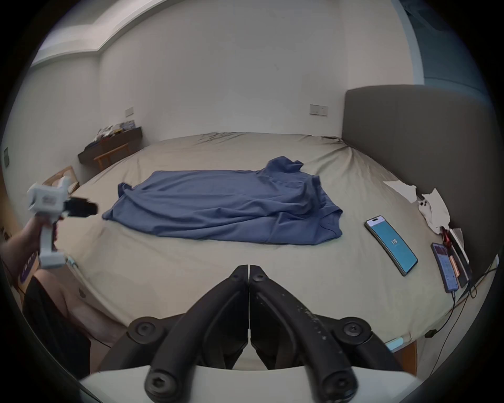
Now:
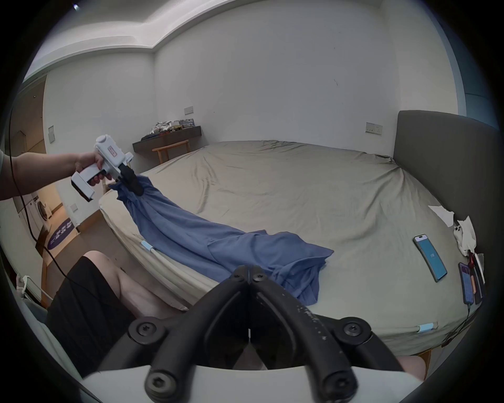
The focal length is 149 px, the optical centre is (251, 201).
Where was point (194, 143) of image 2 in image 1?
[136, 145]
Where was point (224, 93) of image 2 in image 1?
[162, 89]
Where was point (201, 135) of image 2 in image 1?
[142, 136]
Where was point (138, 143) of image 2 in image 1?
[83, 153]
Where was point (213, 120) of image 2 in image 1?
[152, 118]
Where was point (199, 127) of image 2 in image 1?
[140, 128]
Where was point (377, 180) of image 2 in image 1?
[319, 160]
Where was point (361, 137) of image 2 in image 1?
[306, 120]
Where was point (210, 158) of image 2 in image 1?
[144, 159]
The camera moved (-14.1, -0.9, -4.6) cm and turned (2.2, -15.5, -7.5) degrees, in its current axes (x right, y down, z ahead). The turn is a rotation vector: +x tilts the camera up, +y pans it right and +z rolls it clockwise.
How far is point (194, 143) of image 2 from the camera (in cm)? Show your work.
Match in image 1: (136, 145)
Lens distortion: too large to triangulate
Depth by eye ≈ 187.2 cm
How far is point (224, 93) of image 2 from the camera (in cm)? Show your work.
Match in image 1: (162, 89)
Lens distortion: too large to triangulate
Depth by eye ≈ 137.4 cm
